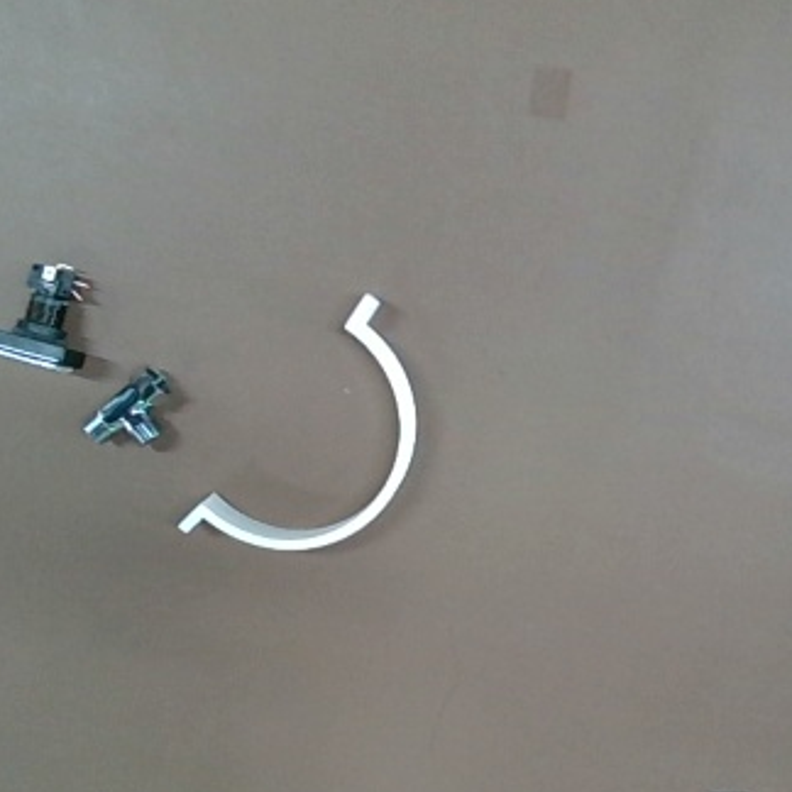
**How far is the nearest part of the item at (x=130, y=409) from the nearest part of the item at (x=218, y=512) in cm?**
4.8 cm

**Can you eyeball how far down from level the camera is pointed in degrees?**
81°

